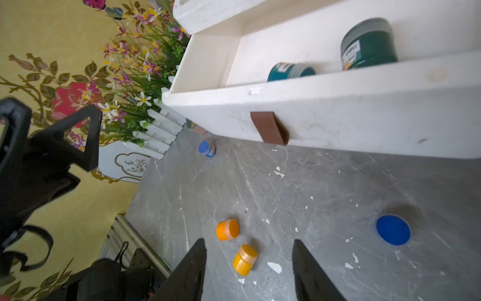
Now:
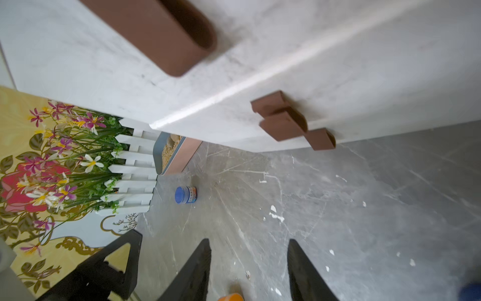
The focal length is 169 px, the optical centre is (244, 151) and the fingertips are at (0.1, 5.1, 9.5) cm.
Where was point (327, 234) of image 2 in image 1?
[311, 187]
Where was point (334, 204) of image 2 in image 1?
[321, 169]
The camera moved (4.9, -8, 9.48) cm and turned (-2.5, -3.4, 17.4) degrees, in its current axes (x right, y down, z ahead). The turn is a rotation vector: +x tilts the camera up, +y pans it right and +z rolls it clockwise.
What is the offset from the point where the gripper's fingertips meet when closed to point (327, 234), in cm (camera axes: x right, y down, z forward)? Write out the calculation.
Same point in image 1: (311, 187)
Lens distortion: small
With the camera's turn undone = (311, 187) rotated by (2.5, 3.4, -17.4) degrees = (329, 157)
Disparity in y = 157 - 234 = -77 px
Pixels from centre = 157 - 151 = 6 px
Depth = (focal length * move down - pixels from centre * move ahead) / disparity = (169 * (-8) - 6 * 9.48) / (-77) = (-1352 - 56.88) / (-77) = -1408.88 / (-77) = 18.3 cm
Right of the camera ~ 9.0 cm
Down from the camera ~ 8.4 cm
From the fingertips = (right, down, depth) - fingertips = (9.0, 8.4, 18.3) - (0.1, 5.1, 9.5) = (8.9, 3.3, 8.8) cm
Between the fingers? no
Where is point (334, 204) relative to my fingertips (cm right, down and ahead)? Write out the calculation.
Same point in image 1: (321, 169)
Lens distortion: small
With the camera's turn undone = (321, 169) rotated by (2.5, 3.4, -17.4) degrees = (334, 136)
Disparity in y = 136 - 204 = -68 px
Pixels from centre = 136 - 151 = -15 px
Depth = (focal length * move down - pixels from centre * move ahead) / disparity = (169 * (-8) - (-15) * 9.48) / (-68) = (-1352 - (-142.2)) / (-68) = -1209.8 / (-68) = 17.8 cm
Right of the camera ~ 9.5 cm
Down from the camera ~ 5.2 cm
From the fingertips = (right, down, depth) - fingertips = (9.5, 5.2, 17.8) - (0.1, 5.1, 9.5) = (9.4, 0.1, 8.3) cm
Between the fingers? no
